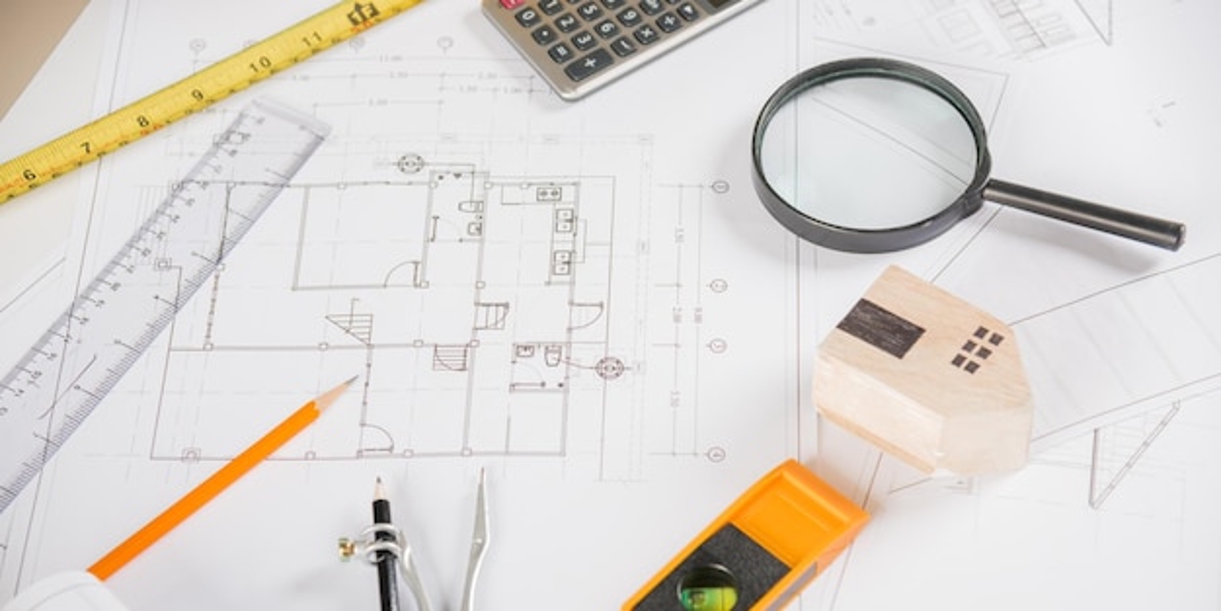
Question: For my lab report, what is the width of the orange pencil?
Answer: 0.3 in.

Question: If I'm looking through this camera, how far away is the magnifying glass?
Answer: 31.0 in.

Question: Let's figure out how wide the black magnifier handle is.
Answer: 0.4 in.

